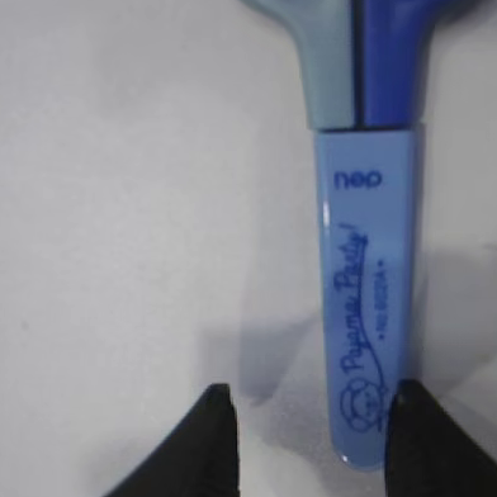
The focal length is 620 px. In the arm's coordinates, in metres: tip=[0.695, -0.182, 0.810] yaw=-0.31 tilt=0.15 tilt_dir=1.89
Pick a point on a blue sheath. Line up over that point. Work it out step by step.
Blue sheath: at (368, 307)
Where the gripper would land: (312, 378)
Offset right in the picture ~ 0.011 m
Offset up in the picture ~ 0.017 m
Picture right, in the arm's axes = (cos(yaw), sin(yaw)) = (cos(-0.31), sin(-0.31)) = (0.952, -0.305)
Picture up, in the arm's axes = (-sin(yaw), cos(yaw)) = (0.305, 0.952)
Move = offset right * picture right + offset up * picture up = 0.011 * (0.952, -0.305) + 0.017 * (0.305, 0.952) = (0.016, 0.013) m
Goal = tip + move = (0.695, -0.182) + (0.016, 0.013) = (0.711, -0.169) m
Length of the move = sqrt(0.016**2 + 0.013**2) = 0.021 m
Lined up to begin with (within 0.02 m)? 0.021 >= 0.02, so no
